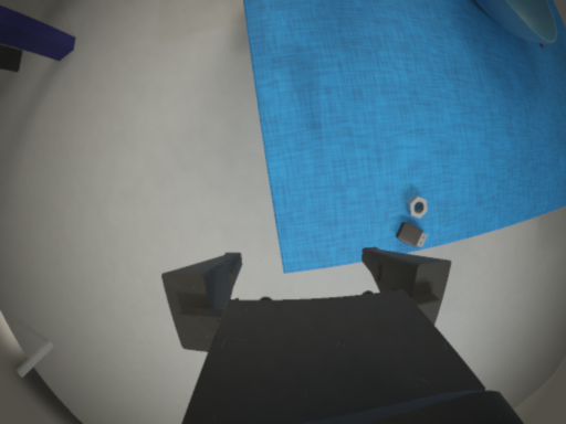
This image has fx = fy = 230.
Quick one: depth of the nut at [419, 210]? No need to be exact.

207 mm

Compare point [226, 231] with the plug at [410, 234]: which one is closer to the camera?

The plug at [410, 234]

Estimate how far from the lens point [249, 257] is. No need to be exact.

896 mm

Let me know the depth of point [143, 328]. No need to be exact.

1010 mm

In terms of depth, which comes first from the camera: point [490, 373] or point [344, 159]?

Point [344, 159]

